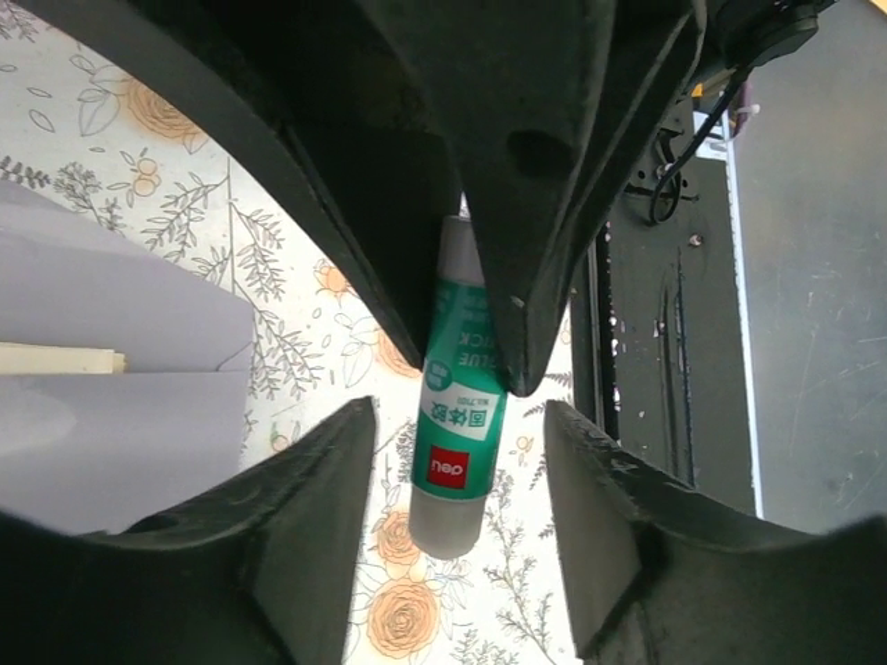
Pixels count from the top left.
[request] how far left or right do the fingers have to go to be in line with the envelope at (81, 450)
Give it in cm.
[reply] left by 16.8 cm
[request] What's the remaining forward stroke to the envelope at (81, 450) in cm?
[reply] 4.8 cm
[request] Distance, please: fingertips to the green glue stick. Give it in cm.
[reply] 2.4 cm
